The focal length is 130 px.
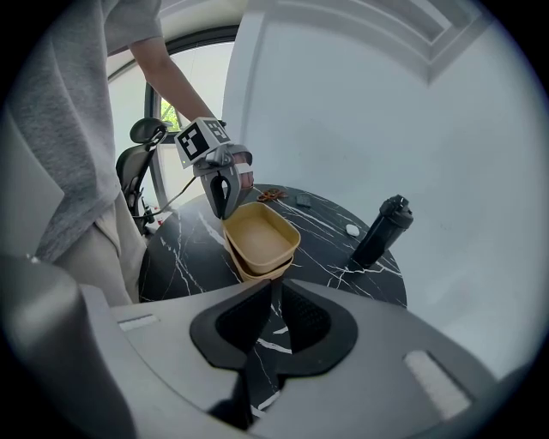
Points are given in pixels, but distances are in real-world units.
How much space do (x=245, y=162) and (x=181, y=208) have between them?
32.1cm

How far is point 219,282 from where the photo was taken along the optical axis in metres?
0.235

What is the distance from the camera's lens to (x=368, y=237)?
0.312 metres

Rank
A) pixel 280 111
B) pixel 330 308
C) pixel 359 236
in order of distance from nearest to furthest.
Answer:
pixel 330 308, pixel 359 236, pixel 280 111

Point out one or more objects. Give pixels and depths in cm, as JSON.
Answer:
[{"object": "bottle", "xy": [380, 229], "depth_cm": 27.4}]

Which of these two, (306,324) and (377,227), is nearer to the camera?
(306,324)

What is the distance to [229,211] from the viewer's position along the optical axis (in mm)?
260

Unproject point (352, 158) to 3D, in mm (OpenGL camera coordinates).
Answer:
(394, 303, -581)

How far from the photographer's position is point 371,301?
2.43 inches

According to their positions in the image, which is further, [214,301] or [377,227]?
[377,227]

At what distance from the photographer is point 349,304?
0.063 meters

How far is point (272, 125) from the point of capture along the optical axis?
557 mm

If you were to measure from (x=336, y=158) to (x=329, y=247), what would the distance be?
1.563 ft

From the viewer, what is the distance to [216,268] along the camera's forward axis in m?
0.259

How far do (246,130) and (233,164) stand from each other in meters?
0.491

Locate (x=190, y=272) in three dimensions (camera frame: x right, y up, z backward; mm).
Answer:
(-182, -119, -237)

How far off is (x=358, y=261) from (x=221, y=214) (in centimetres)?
38.8

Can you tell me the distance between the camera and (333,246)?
37.9 cm
